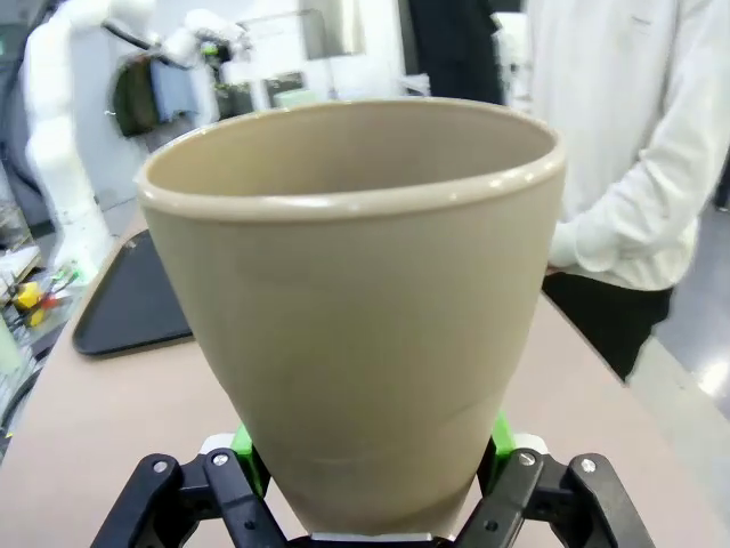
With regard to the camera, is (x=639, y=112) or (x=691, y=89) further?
(x=639, y=112)

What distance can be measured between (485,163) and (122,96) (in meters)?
4.25

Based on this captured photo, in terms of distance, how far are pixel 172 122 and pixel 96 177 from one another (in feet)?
3.43

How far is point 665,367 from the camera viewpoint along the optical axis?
1305 mm

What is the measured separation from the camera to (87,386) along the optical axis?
36.5 centimetres

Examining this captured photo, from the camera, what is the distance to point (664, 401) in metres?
1.18

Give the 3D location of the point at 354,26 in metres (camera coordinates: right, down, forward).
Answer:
(-0.129, -2.636, 3.605)

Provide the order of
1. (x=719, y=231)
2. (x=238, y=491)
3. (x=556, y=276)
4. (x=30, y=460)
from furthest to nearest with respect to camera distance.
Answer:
(x=719, y=231), (x=556, y=276), (x=30, y=460), (x=238, y=491)

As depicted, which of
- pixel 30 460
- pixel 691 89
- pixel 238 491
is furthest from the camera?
pixel 691 89

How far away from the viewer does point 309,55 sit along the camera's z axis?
366.1cm

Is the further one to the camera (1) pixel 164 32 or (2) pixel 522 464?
(1) pixel 164 32

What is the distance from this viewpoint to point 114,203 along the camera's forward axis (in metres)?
3.88

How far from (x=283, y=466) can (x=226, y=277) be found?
0.06 meters

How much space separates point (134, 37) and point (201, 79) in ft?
10.66

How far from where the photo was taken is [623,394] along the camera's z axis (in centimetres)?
28.4

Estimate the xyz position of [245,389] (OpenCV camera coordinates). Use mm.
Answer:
(-22, 19, 72)

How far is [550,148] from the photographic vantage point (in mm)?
69

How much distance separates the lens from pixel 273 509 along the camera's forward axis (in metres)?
0.25

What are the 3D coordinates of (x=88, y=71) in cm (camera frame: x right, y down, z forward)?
(-282.0, -219.1, 308.6)

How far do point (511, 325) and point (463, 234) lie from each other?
0.02m

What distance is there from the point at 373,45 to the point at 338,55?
387 millimetres

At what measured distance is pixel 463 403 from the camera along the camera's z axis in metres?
0.07
